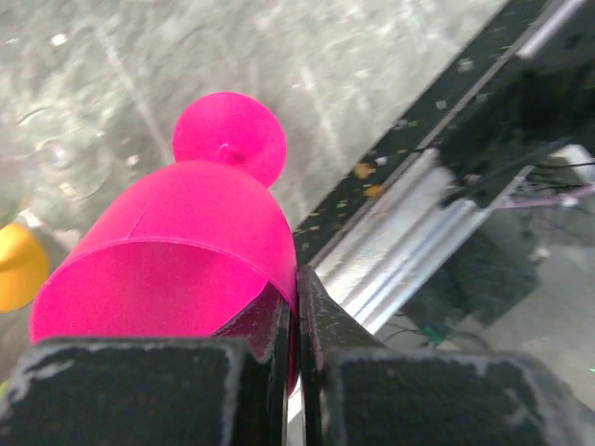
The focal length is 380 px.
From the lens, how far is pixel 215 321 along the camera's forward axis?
0.543ft

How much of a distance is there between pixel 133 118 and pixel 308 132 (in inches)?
5.32

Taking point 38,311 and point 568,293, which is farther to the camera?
point 568,293

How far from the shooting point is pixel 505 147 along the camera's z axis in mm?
334

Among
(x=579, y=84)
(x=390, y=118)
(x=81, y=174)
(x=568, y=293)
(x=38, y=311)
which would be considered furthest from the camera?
(x=568, y=293)

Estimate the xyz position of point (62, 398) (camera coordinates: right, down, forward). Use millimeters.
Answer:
(-20, 15, 32)

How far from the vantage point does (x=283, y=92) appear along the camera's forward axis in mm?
299

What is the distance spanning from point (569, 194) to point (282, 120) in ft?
0.958

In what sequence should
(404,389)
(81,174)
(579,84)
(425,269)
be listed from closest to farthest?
(404,389)
(579,84)
(81,174)
(425,269)

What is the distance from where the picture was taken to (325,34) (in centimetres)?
29.5

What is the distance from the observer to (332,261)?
0.336 metres

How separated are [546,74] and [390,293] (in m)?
0.225

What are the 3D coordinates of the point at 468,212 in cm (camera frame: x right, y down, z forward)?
(16.0, -1.0, 34.9)

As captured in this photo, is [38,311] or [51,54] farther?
[51,54]

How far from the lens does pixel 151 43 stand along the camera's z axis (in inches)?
10.81

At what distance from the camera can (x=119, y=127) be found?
0.283 metres

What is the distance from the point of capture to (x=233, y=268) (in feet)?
0.594

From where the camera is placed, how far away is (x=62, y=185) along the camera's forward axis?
0.931 feet

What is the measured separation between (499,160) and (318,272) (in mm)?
193

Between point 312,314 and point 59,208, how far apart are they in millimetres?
263

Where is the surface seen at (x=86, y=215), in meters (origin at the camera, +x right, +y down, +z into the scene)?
(-0.164, -0.006, 0.292)

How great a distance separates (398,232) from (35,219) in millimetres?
298

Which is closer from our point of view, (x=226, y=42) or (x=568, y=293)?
(x=226, y=42)
